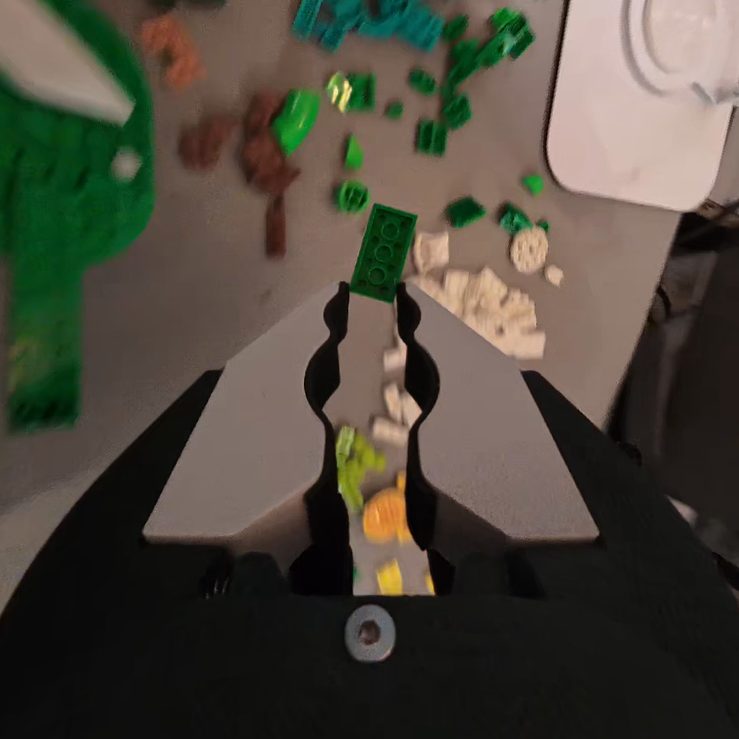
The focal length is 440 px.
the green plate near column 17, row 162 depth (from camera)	12.0 centimeters
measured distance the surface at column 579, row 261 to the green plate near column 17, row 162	30.3 centimeters
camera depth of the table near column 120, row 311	19.9 centimeters
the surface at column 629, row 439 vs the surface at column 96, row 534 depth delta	28.4 centimeters
